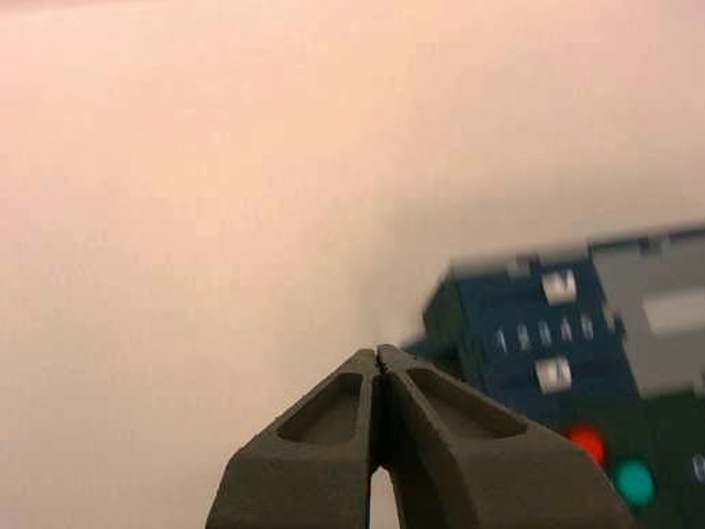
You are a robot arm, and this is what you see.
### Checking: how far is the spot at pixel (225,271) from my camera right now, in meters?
roughly 0.486 meters

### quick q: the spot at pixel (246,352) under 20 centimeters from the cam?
no

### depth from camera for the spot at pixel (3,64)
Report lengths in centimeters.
roughly 54.5 centimeters

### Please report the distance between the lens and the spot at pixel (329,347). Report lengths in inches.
roughly 18.5 inches

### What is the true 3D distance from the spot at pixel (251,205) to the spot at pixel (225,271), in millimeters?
roughly 64 millimeters

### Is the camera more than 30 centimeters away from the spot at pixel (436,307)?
yes

